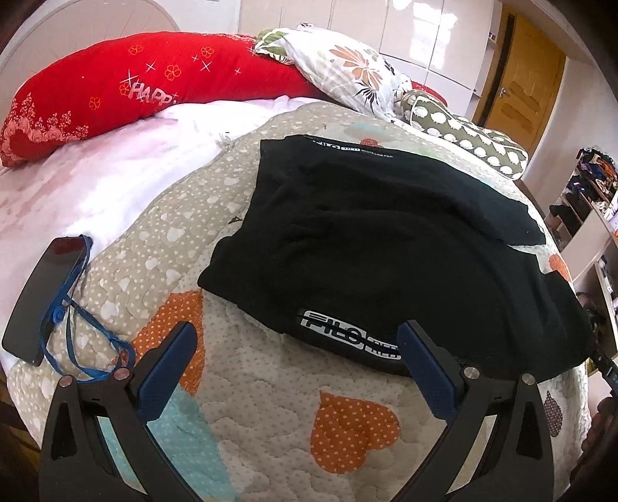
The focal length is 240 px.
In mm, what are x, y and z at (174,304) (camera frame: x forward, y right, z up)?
(162, -94, -39)

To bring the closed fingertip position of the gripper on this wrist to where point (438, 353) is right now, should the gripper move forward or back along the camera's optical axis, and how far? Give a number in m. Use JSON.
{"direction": "back", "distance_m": 0.055}

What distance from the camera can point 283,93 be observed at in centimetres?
53.4

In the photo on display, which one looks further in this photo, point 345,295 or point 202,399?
point 345,295

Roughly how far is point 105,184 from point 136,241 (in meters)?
0.17

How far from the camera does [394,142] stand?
1.292 ft

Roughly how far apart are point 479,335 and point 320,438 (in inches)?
6.11

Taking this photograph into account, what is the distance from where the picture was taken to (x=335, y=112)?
0.49m

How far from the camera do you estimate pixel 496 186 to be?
15.62 inches

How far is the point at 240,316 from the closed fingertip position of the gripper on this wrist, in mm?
54

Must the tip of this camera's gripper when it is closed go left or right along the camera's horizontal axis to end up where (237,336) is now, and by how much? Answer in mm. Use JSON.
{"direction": "left", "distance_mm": 41}

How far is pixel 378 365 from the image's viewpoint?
14.3cm

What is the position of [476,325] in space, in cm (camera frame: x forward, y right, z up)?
(15.9, 15.8, -6.4)

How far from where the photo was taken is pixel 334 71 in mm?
449

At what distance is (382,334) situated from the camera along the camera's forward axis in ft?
0.51

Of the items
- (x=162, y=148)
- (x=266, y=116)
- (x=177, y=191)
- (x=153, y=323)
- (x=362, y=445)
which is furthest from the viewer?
(x=266, y=116)

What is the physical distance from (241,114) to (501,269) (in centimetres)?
50.7

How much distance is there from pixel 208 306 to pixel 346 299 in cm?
10.1

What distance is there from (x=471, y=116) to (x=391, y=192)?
276.9 cm

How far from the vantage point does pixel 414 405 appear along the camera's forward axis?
12.9cm

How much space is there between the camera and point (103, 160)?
0.999ft

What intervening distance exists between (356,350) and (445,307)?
0.09 m

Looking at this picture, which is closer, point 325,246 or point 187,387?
point 187,387

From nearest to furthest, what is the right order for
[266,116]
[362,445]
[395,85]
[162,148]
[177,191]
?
[362,445], [177,191], [162,148], [266,116], [395,85]

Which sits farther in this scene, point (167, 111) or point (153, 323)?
point (167, 111)

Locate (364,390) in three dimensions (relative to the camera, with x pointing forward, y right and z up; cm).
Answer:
(13.6, 4.5, -9.2)

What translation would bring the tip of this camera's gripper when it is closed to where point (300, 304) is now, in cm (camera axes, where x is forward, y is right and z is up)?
(2.9, 0.2, 0.0)
